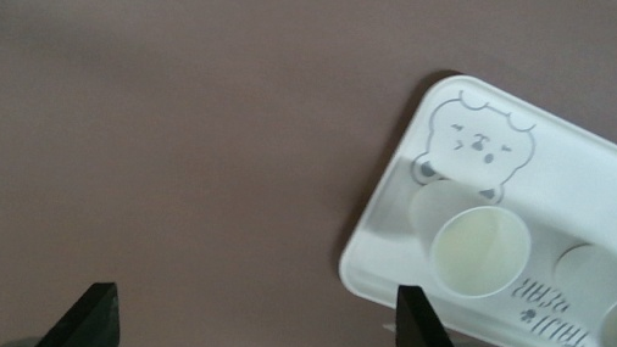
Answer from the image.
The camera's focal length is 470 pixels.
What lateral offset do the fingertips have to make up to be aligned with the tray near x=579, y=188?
Should be 28.1 cm right.
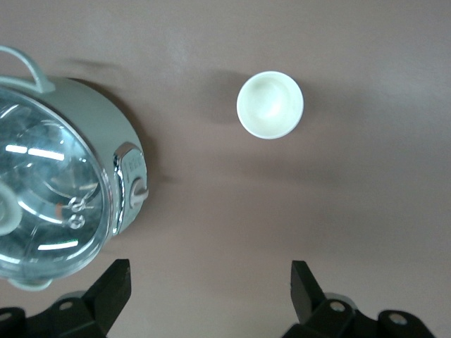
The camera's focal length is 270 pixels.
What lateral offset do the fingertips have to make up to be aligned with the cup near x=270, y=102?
Should be 6.2 cm right.
